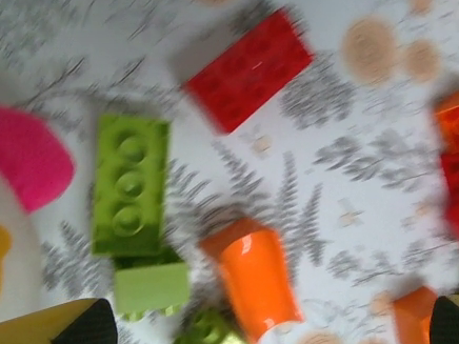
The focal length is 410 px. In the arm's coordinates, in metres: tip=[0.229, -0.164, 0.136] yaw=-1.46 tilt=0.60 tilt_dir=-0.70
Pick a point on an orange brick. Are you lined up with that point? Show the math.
Orange brick: at (259, 281)
Going straight down, the gripper lands at: (166, 228)
Error right in the picture ≈ 0.042 m
Error up in the picture ≈ -0.028 m
Picture right, in the arm's axes = (cos(yaw), sin(yaw)) = (cos(-1.46), sin(-1.46)) = (0.111, -0.994)
Picture up, in the arm's axes = (-sin(yaw), cos(yaw)) = (0.994, 0.111)
Move = error right × picture right + error up × picture up = 0.042 × (0.111, -0.994) + (-0.028) × (0.994, 0.111) = (-0.023, -0.045) m
Goal = tip + move = (0.229, -0.164) + (-0.023, -0.045) = (0.206, -0.209) m
Length of the move = √((-0.023)² + (-0.045)²) = 0.051 m
Lined up (within 0.02 m)? 0.051 ≥ 0.02, so no
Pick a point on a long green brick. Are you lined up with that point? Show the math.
Long green brick: at (130, 184)
Going straight down, the gripper lands at: (166, 228)
Error right in the picture ≈ -0.016 m
Error up in the picture ≈ 0.022 m
Picture right, in the arm's axes = (cos(yaw), sin(yaw)) = (cos(-1.46), sin(-1.46)) = (0.111, -0.994)
Picture up, in the arm's axes = (-sin(yaw), cos(yaw)) = (0.994, 0.111)
Move = error right × picture right + error up × picture up = -0.016 × (0.111, -0.994) + 0.022 × (0.994, 0.111) = (0.020, 0.018) m
Goal = tip + move = (0.229, -0.164) + (0.020, 0.018) = (0.249, -0.146) m
Length of the move = √(0.020² + 0.018²) = 0.027 m
Lined up (within 0.02 m)? 0.027 ≥ 0.02, so no
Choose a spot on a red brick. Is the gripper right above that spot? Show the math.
Red brick: at (248, 71)
Going straight down, the gripper lands at: (166, 228)
Error right in the picture ≈ 0.041 m
Error up in the picture ≈ 0.075 m
Picture right, in the arm's axes = (cos(yaw), sin(yaw)) = (cos(-1.46), sin(-1.46)) = (0.111, -0.994)
Picture up, in the arm's axes = (-sin(yaw), cos(yaw)) = (0.994, 0.111)
Move = error right × picture right + error up × picture up = 0.041 × (0.111, -0.994) + 0.075 × (0.994, 0.111) = (0.079, -0.032) m
Goal = tip + move = (0.229, -0.164) + (0.079, -0.032) = (0.308, -0.196) m
Length of the move = √(0.079² + (-0.032)²) = 0.085 m
Lined up (within 0.02 m)? 0.085 ≥ 0.02, so no
